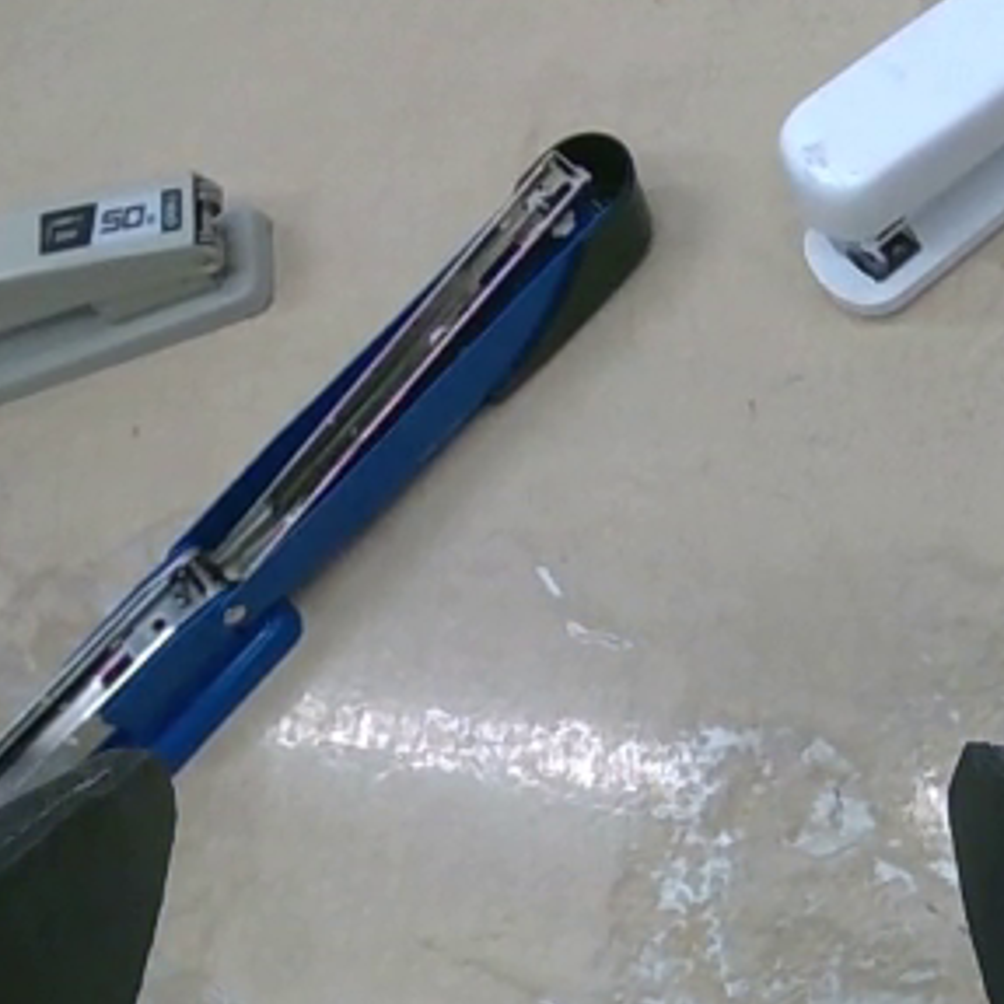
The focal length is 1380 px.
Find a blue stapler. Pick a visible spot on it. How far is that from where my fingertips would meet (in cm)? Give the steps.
Where the fingertips would meet: pixel (553, 778), depth ≈ 14.9 cm
Blue stapler: pixel (194, 641), depth ≈ 33.5 cm
Ahead = object depth - fingertip depth = 33.5 - 14.9 = 18.6 cm
Right of the fingertips ≈ -8.9 cm
Down from the fingertips ≈ -1.1 cm
Total distance = sqrt(ahead^2 + right^2 + down^2) = sqrt(18.6^2 + (-8.9)^2 + (-1.1)^2) = 20.6 cm
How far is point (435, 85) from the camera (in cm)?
38.1
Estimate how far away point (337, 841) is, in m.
0.331
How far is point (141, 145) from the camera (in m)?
0.418
